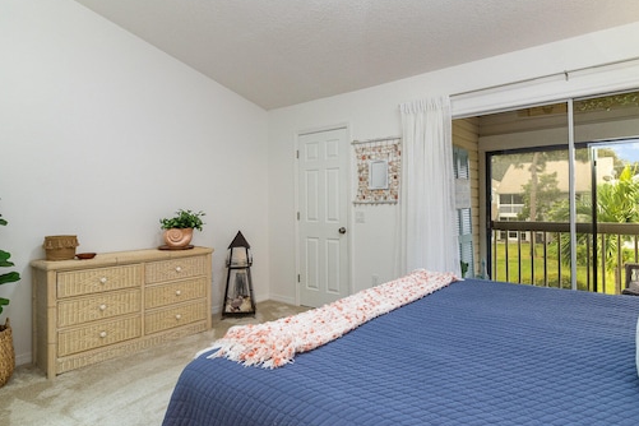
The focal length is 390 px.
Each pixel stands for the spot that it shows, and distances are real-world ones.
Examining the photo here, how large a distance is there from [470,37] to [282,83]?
1905 millimetres

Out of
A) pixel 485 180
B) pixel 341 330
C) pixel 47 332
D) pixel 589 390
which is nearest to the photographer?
pixel 589 390

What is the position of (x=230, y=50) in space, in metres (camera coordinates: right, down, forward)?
(-0.83, -1.51, 3.58)

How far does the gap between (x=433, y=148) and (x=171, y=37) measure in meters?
2.57

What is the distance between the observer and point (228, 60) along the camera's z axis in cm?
376

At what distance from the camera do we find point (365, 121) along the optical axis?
3970 millimetres

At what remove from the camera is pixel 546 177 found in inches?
144

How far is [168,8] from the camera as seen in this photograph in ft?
10.2

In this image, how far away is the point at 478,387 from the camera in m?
1.02

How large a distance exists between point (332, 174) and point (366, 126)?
644mm

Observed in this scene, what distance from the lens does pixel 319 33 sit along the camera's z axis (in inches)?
124

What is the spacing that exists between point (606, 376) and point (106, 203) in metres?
3.57

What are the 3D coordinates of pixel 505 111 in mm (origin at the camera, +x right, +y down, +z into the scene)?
(1559, -850, 3238)

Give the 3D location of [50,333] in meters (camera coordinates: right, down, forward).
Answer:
(-1.83, 0.82, 2.63)

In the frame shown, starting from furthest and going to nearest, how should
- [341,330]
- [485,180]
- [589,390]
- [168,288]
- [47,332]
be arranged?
[485,180], [168,288], [47,332], [341,330], [589,390]

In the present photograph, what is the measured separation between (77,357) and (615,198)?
436 cm

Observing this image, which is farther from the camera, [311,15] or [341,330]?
[311,15]

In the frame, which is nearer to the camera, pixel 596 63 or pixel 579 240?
pixel 596 63

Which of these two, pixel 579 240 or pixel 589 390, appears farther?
pixel 579 240

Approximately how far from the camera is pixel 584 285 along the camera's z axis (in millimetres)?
3373

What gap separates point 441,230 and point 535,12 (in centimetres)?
173

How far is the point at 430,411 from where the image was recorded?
0.89 m

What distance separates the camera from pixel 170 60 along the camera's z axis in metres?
3.86
